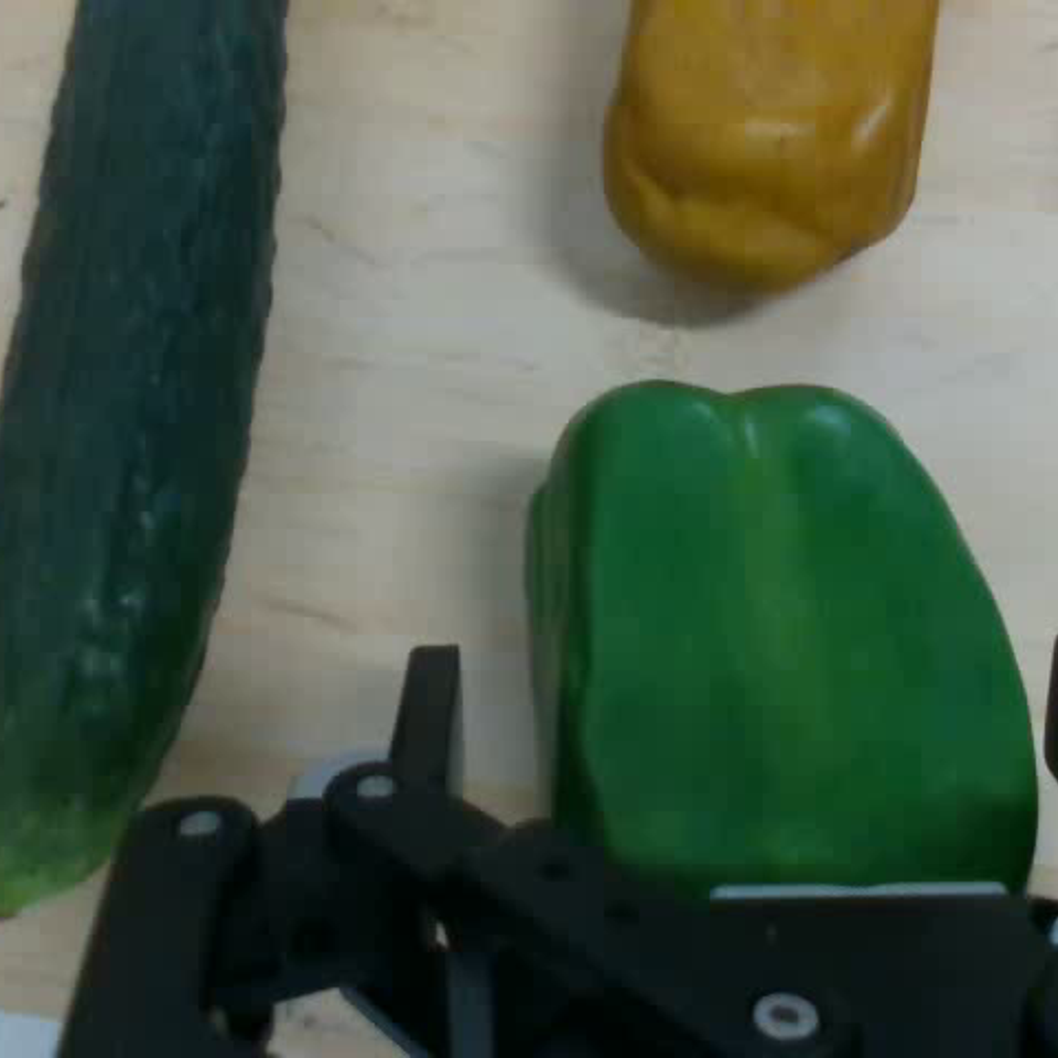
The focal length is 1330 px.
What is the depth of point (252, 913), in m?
0.129
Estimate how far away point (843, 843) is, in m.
0.170
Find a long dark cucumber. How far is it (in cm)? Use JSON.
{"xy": [117, 483], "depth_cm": 19.8}
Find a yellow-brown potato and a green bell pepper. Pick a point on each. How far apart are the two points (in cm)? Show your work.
Yellow-brown potato: at (772, 133), depth ≈ 21.1 cm
Green bell pepper: at (776, 638), depth ≈ 18.0 cm
Gap in the image plane ≈ 7.7 cm
Depth gap = 21.1 - 18.0 = 3.1 cm
Total distance = √(gap in the image plane² + depth gap²) = √(7.7² + 3.1²) = 8.3 cm
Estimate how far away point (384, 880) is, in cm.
12.9
